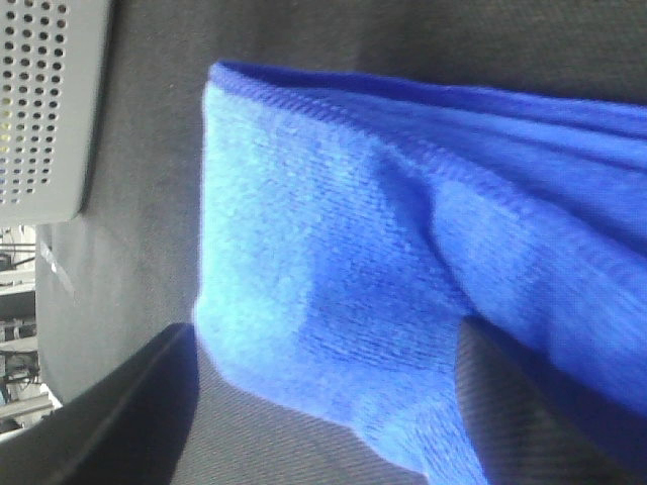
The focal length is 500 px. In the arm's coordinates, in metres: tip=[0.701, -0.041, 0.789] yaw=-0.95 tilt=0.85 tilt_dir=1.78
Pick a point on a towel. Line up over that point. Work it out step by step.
Towel: pixel (335, 253)
Spot straight below the gripper: (367, 342)
Error right in the image ~ -0.007 m
Error up in the image ~ 0.022 m
Image right, in the arm's axes = (cos(yaw), sin(yaw)) = (cos(-0.95), sin(-0.95)) = (0.582, -0.813)
Image up, in the arm's axes = (-sin(yaw), cos(yaw)) = (0.813, 0.582)
Move = error right * image right + error up * image up = -0.007 * (0.582, -0.813) + 0.022 * (0.813, 0.582) = (0.014, 0.018) m
Goal = tip + move = (0.701, -0.041) + (0.014, 0.018) = (0.715, -0.023) m
Length of the move = sqrt(0.014**2 + 0.018**2) = 0.023 m
Lined up before the move (within 0.02 m)? 0.023 >= 0.02, so no
